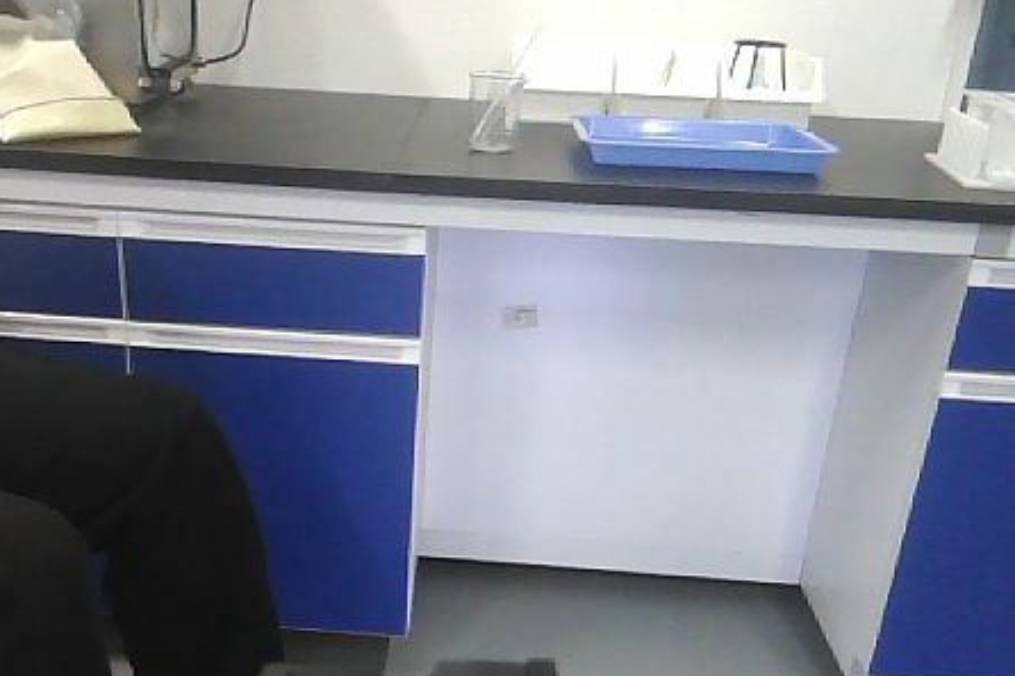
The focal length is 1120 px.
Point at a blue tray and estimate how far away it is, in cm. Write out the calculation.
Pixel: (779, 151)
Endpoints: (580, 138), (837, 150)
Apparent span = sqrt((837 - 580)^2 + (150 - 138)^2) = 257 px
Real span ≈ 31.7 cm
Depth = focal length * real span / apparent span = 1120 * 31.7 / 257 = 138.1 cm
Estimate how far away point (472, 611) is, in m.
1.83
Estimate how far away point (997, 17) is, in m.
1.80
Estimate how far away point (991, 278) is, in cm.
132.5
